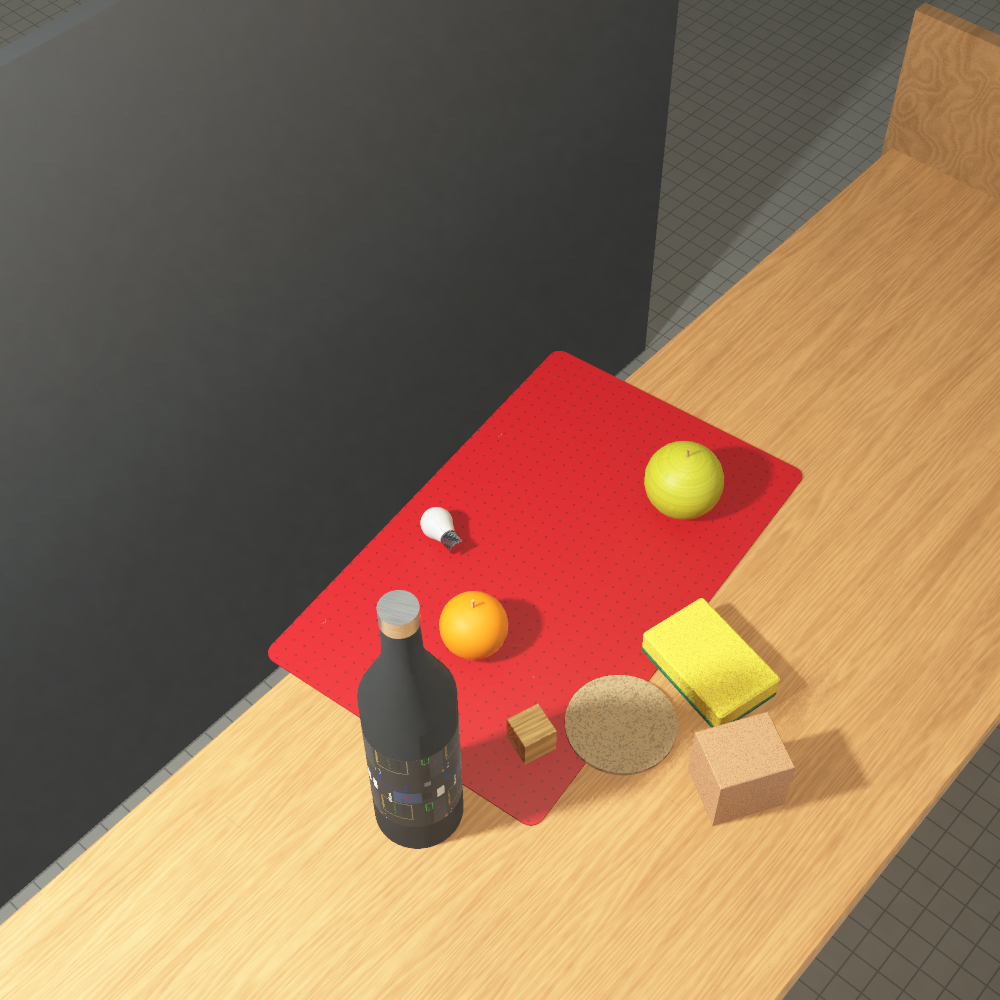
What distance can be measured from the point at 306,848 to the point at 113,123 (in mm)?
653

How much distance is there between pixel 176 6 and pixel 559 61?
0.62 metres

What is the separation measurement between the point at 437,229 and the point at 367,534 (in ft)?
1.55

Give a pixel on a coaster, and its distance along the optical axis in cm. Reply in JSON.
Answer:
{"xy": [621, 725], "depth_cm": 132.7}

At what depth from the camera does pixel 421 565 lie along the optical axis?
4.734 feet

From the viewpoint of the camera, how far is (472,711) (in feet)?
4.40

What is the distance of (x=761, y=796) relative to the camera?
125.6cm

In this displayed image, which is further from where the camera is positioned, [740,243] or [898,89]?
[740,243]

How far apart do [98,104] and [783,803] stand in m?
0.84

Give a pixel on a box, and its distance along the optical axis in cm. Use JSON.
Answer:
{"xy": [740, 768], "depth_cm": 123.2}

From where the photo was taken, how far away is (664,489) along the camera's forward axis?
1.43 m

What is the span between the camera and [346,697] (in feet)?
4.43

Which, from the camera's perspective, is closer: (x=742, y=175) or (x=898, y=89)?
(x=898, y=89)

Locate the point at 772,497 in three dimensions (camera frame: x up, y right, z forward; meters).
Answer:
(0.002, 0.270, 1.492)

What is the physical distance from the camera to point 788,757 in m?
1.24

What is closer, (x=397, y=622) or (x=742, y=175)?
(x=397, y=622)

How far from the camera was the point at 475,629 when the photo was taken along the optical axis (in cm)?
133.4

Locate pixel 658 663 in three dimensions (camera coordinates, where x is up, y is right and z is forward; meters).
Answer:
(-0.148, 0.143, 1.361)

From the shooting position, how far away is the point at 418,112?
1.66m
